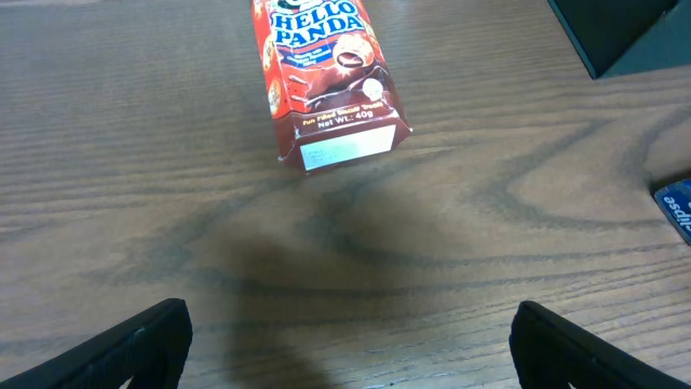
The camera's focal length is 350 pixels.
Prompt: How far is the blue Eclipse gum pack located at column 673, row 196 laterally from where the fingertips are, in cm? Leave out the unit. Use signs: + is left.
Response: -20.1

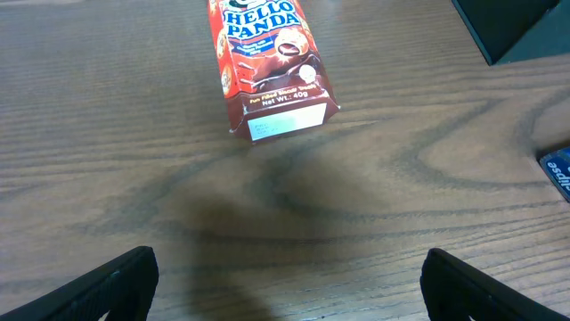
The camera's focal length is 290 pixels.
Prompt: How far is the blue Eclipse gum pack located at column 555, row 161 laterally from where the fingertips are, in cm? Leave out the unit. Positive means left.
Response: -20.1

